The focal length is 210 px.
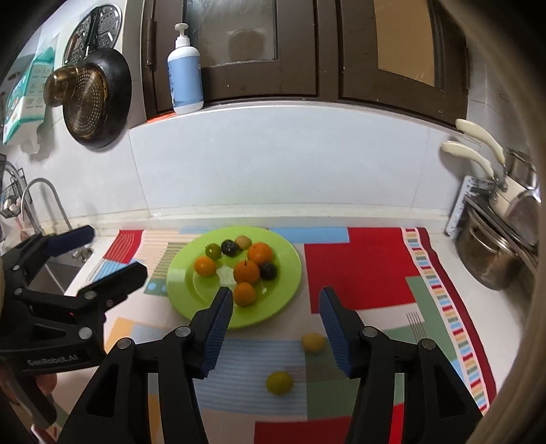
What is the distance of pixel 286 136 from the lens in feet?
1.052

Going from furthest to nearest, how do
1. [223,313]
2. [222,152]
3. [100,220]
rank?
[100,220] → [222,152] → [223,313]

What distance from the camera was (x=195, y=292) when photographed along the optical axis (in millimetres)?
297

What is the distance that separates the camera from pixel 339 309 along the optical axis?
0.306ft

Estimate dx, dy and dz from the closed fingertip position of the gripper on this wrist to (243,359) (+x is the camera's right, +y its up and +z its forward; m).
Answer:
(-0.041, -0.114, 0.090)

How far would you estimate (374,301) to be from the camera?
0.280m

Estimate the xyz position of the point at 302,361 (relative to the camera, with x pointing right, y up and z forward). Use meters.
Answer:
(0.032, -0.151, 0.216)

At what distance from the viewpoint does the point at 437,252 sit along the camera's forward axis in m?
0.353

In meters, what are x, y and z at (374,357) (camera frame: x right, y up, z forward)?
(0.035, -0.044, 0.060)

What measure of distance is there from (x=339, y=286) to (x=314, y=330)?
8.7 cm

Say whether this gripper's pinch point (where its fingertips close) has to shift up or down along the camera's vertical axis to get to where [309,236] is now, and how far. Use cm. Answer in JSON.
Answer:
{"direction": "up", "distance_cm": 3.3}

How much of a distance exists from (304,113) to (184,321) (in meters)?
0.364

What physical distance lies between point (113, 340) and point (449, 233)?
2.327ft

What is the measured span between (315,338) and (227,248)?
0.667ft

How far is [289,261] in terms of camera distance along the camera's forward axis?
332 mm

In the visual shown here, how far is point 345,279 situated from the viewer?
1.042 feet

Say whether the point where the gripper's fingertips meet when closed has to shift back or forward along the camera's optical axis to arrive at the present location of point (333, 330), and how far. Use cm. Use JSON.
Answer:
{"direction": "back", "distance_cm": 3.9}

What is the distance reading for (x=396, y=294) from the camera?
285 millimetres

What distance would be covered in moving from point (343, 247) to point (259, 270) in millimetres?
167

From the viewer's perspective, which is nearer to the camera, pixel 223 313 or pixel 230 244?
pixel 223 313

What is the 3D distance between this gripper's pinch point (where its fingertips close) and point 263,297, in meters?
0.166

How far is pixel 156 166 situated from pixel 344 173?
35.9 centimetres

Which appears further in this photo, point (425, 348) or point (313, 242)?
point (313, 242)

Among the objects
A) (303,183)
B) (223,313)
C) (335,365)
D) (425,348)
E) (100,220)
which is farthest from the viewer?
(100,220)

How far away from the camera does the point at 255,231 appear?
1.300 feet

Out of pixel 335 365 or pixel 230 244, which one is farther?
pixel 230 244

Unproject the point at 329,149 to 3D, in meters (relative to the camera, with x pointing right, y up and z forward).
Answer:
(0.091, 0.146, 0.331)
